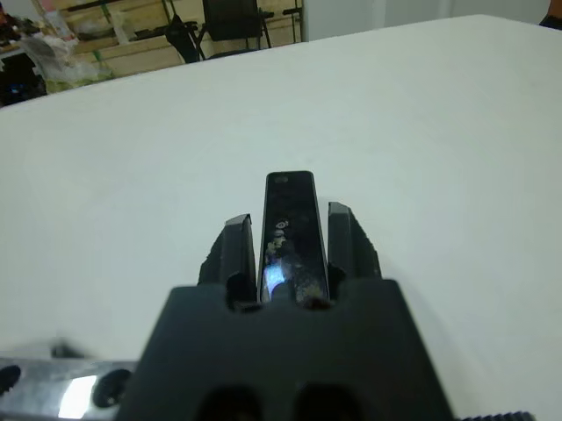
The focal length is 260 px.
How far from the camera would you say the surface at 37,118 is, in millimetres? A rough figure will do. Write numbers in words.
three hundred fifty-six millimetres
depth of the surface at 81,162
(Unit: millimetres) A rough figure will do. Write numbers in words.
two hundred forty millimetres
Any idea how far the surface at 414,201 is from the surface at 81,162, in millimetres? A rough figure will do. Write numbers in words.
two hundred eighty-five millimetres
